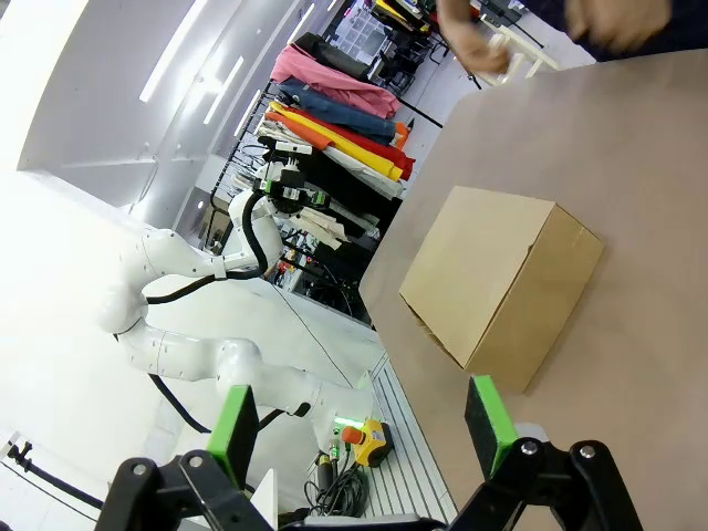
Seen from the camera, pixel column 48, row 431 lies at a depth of 1.92 metres.
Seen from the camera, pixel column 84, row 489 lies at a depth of 1.93 metres.
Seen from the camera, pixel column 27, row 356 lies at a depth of 1.77 metres.
